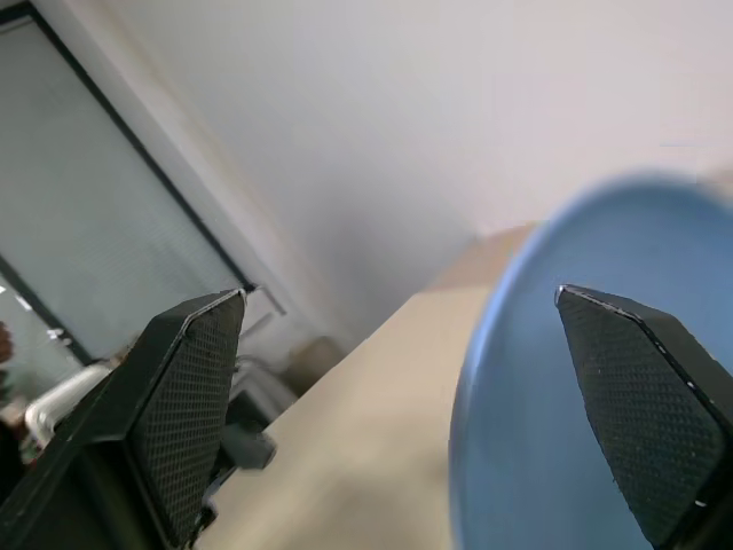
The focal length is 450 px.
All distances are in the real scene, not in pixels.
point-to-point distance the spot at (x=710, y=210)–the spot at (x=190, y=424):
17 cm
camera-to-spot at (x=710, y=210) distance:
15 cm
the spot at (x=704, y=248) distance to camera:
15 cm
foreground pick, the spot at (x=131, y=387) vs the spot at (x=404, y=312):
the spot at (x=131, y=387)
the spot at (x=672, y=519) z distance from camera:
7 cm
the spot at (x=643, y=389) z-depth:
7 cm
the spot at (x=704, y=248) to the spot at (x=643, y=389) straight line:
11 cm
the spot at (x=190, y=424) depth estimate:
7 cm
